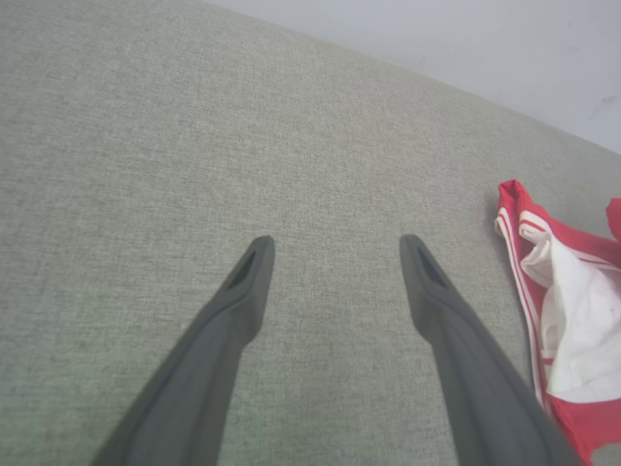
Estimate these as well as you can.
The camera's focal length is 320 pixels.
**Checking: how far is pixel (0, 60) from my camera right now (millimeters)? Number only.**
193

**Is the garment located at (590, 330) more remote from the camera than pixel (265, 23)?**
Nope

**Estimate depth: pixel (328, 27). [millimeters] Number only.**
499

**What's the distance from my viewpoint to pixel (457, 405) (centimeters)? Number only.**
6.3

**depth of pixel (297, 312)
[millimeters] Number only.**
161

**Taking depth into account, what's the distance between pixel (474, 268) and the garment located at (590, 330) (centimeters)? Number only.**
9.0

